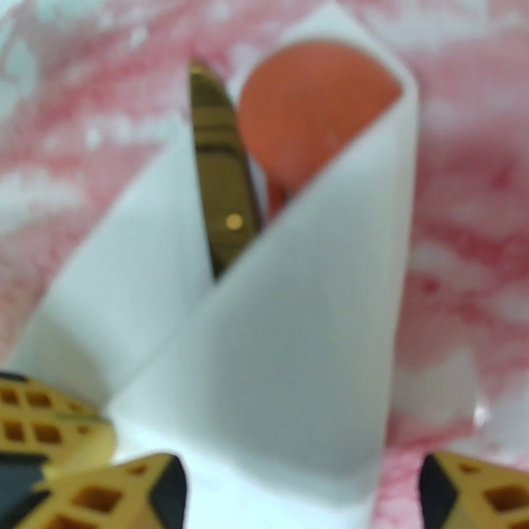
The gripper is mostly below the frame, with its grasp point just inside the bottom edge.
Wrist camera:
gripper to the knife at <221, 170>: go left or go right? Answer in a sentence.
Compared with the jaws, the knife at <221, 170> is off to the left.
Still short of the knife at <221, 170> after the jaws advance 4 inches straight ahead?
No.
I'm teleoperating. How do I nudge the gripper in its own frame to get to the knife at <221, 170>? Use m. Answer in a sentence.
Go 0.024 metres to the left, 0.063 metres up and 0.050 metres forward.
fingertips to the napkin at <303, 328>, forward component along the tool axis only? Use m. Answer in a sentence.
Along the gripper's pointing direction, the napkin at <303, 328> lies ahead of the fingertips by 0.029 metres.
